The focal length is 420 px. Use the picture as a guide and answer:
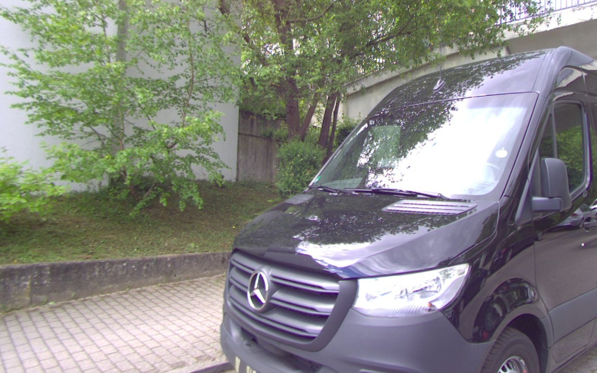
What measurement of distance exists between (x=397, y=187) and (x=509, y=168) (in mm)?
670

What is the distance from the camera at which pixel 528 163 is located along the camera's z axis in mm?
2347

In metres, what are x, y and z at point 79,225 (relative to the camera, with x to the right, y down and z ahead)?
(-3.11, 0.54, 6.33)

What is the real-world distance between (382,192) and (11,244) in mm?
4789

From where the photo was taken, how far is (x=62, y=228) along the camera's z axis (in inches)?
242

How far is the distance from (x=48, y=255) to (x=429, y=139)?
4.62 meters

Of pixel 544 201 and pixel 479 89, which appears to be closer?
pixel 544 201

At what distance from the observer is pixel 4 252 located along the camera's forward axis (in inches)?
206

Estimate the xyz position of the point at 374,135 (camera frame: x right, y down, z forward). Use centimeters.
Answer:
(67, -43, 364)

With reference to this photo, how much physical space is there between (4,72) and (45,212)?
250 cm

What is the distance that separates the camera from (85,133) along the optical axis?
299 inches

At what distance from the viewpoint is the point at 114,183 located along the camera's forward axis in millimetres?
8422

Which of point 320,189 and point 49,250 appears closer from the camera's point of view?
point 320,189

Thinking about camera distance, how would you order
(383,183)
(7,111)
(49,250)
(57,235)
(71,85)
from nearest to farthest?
(383,183) < (49,250) < (57,235) < (71,85) < (7,111)

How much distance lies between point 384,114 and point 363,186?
3.32 feet

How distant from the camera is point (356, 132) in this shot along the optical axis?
3720 mm

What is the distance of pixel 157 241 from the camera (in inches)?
252

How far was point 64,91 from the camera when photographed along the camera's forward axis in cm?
704

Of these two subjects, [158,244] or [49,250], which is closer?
[49,250]

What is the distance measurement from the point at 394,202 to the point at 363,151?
157cm

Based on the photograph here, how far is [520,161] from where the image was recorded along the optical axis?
2.37 metres

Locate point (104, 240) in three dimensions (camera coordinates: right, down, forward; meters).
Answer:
(-2.65, 0.71, 6.07)

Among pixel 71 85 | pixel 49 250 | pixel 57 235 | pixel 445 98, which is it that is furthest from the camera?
pixel 71 85
